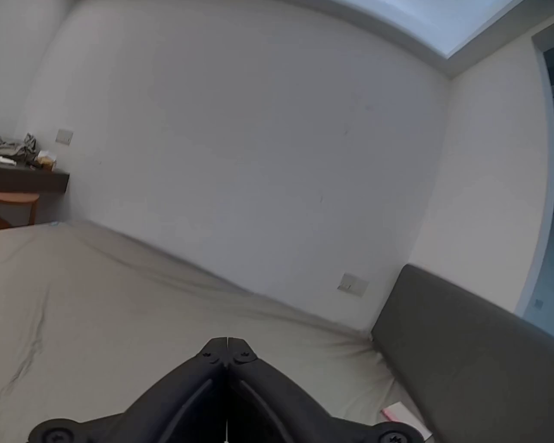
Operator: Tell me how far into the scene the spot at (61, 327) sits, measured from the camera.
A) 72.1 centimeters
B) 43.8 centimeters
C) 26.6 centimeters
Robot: B) 43.8 centimeters
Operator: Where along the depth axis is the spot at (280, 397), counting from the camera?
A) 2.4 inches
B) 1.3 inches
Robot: A) 2.4 inches
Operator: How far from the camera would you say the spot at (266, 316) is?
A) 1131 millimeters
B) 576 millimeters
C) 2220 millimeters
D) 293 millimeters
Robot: A) 1131 millimeters
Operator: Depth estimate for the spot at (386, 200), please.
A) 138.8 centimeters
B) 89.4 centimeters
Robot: A) 138.8 centimeters
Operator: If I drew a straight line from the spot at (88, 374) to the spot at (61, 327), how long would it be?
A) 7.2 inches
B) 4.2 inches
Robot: A) 7.2 inches
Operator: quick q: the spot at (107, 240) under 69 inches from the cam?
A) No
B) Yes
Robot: B) Yes
